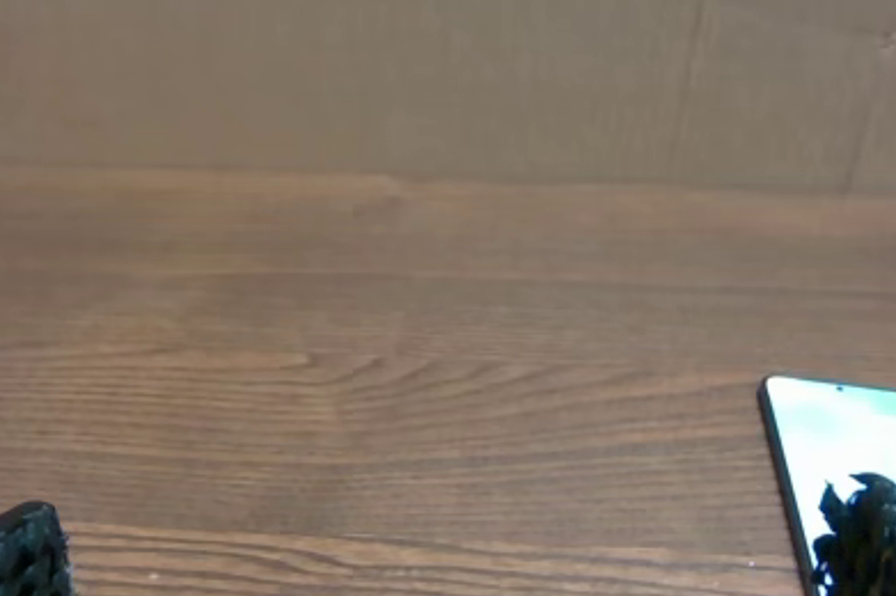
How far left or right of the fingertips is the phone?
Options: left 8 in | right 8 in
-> right 8 in
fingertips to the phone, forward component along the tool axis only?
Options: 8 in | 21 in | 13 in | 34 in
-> 8 in
